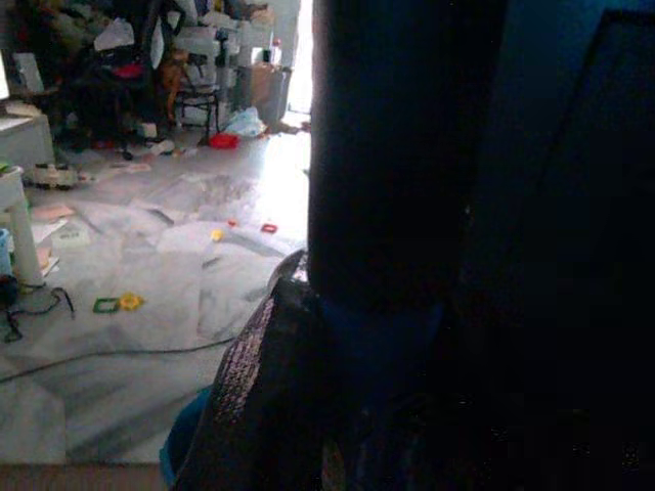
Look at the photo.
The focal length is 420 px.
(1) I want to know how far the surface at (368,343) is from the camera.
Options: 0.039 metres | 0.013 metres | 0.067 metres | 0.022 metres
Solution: 0.067 metres
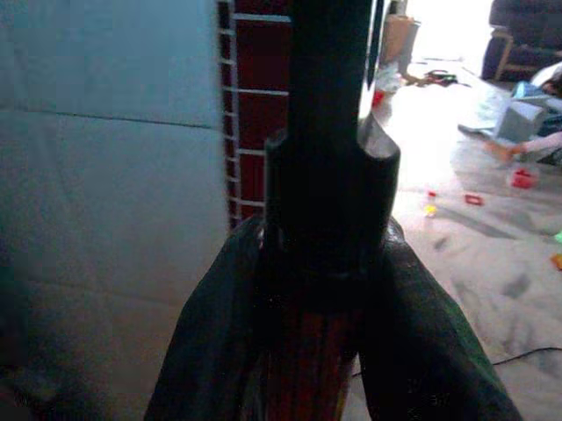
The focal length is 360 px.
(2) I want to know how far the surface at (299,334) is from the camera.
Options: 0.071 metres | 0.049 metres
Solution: 0.071 metres
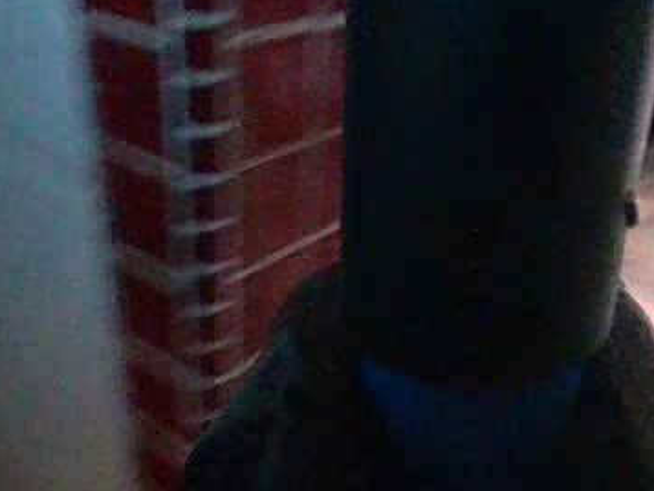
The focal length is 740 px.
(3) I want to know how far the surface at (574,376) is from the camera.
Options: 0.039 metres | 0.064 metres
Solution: 0.064 metres
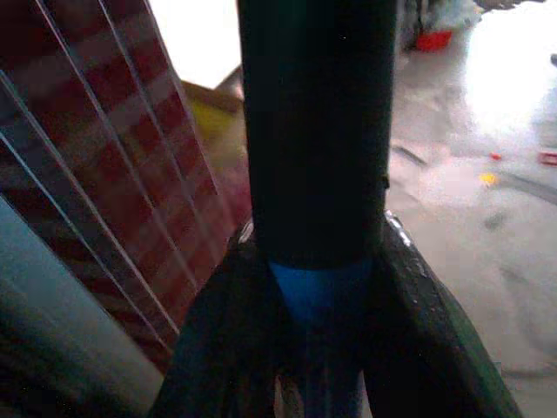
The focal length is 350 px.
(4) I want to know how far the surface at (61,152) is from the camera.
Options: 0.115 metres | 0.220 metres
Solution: 0.220 metres
